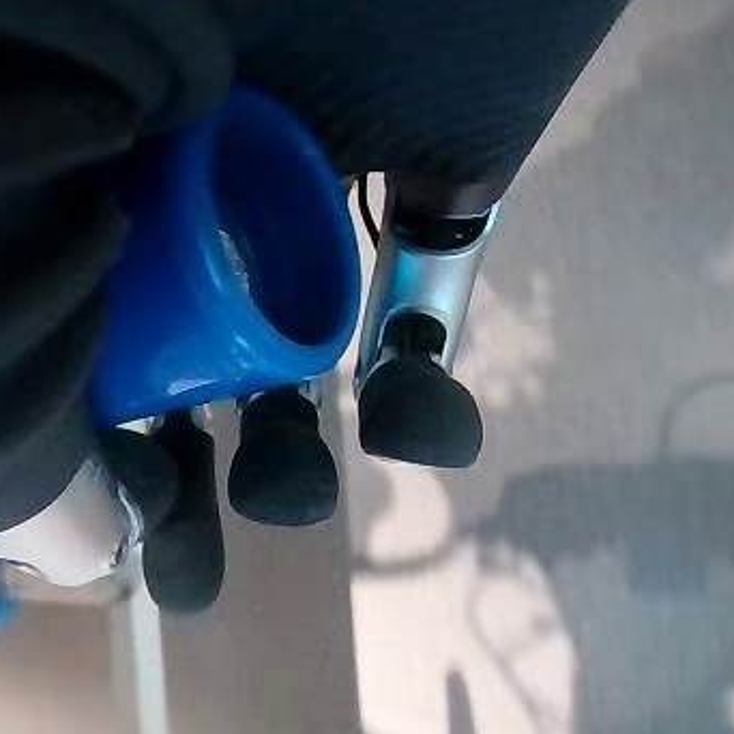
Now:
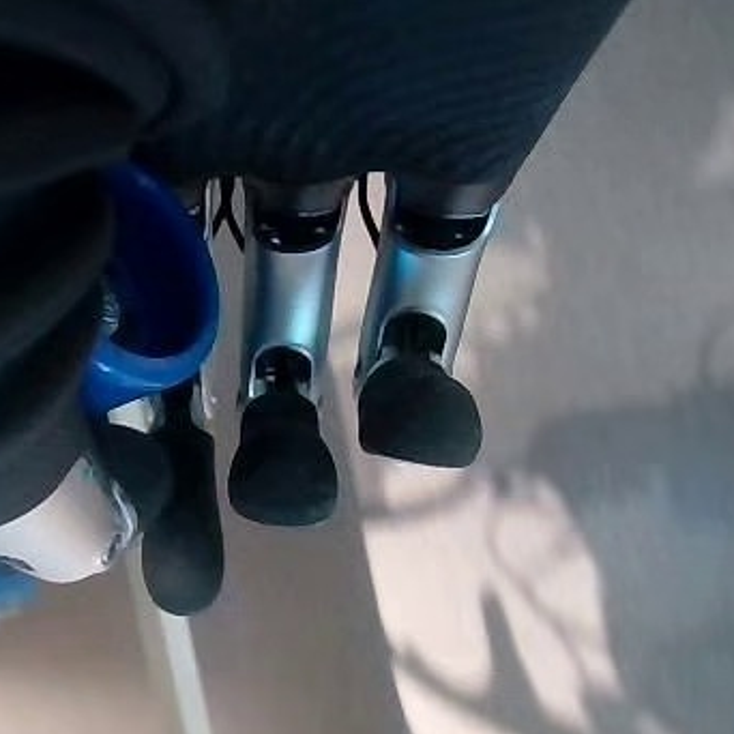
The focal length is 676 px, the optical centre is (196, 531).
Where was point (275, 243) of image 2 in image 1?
moved
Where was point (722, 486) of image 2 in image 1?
[708, 586]
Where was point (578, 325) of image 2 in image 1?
[583, 408]
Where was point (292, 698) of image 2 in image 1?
out of view
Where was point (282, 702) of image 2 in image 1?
out of view
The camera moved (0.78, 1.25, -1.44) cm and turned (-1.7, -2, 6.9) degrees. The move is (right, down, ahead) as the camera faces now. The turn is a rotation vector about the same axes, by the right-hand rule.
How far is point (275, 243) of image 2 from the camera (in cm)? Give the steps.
Same point in image 1: it moved, so can't triangulate
Estimated depth ≈ 13.8 cm
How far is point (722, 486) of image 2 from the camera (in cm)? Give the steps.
Same point in image 1: (708, 586)
Lens distortion: small
Corrected for the turn = (708, 586) rotated by (1.7, 2, -6.9) degrees = (748, 502)
Shift in x = 748 − 722 = 26 px
Pixels from centre = 748 − 196 = 552 px
Depth = (focal length × move right − pixels from centre × move ahead) ÷ shift = (676 × 0.78 − 552 × (-1.44)) ÷ 26 = (527.28 − (-794.88)) ÷ 26 = 1322.16 ÷ 26 = 50.9 cm
